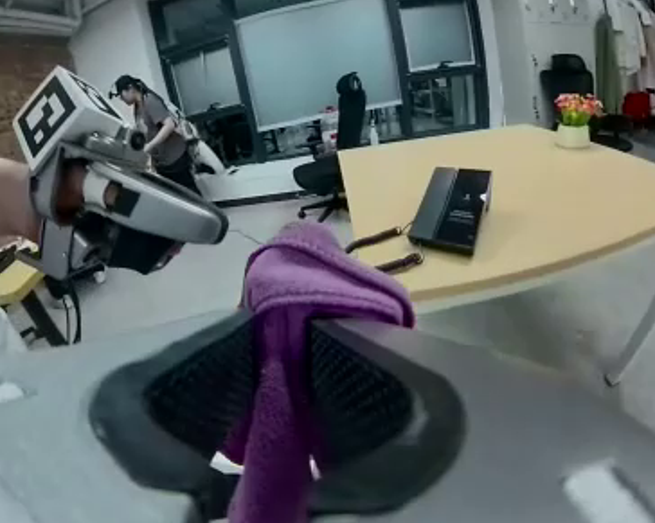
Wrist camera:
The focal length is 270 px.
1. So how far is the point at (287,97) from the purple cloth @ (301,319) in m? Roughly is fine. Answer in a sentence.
The estimated distance from the purple cloth @ (301,319) to the point at (287,97) is 2.8 meters.
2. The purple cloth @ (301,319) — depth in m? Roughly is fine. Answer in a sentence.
The purple cloth @ (301,319) sits 0.1 meters from the camera.
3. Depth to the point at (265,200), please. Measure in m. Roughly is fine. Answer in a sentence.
The camera depth at the point at (265,200) is 2.6 meters.
